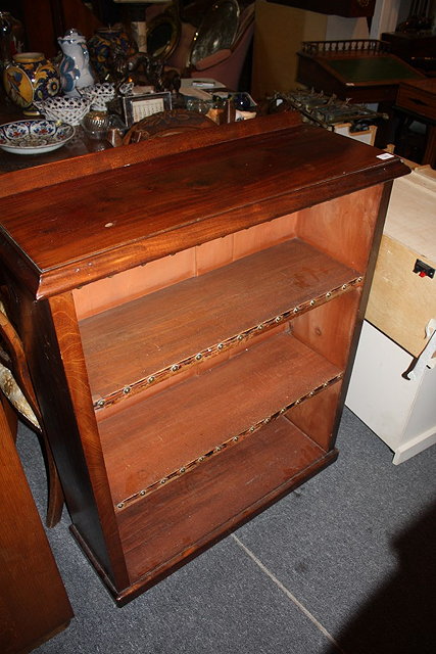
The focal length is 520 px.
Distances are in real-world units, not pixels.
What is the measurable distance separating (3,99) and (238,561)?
186cm

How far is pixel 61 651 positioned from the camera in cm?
137

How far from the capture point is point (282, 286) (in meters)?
1.34

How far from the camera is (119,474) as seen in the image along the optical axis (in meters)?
1.25

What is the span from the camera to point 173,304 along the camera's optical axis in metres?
1.28

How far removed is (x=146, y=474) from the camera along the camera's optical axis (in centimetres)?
125

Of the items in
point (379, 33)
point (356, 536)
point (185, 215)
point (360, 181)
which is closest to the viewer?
point (185, 215)

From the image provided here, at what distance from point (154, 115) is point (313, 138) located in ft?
1.31

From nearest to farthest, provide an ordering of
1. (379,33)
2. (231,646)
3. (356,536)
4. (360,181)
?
1. (360,181)
2. (231,646)
3. (356,536)
4. (379,33)

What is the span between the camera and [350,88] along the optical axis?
320 cm

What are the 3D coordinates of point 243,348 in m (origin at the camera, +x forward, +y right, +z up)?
(1.63, 0.08, -0.07)

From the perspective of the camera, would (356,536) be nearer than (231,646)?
No

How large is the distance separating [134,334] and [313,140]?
0.65 m

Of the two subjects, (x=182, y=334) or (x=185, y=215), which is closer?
(x=185, y=215)

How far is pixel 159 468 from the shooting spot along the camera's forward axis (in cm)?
127

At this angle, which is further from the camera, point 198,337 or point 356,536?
point 356,536

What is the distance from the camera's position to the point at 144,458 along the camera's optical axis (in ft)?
4.25

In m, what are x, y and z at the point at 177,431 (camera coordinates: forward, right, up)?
(1.37, -0.11, -0.28)

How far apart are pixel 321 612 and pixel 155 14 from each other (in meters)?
4.91

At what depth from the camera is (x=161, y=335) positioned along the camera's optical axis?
1167mm

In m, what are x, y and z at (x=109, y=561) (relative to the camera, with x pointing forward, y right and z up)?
(1.31, -0.27, -0.59)

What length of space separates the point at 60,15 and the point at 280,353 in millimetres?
3093

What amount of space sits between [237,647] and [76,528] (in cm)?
57
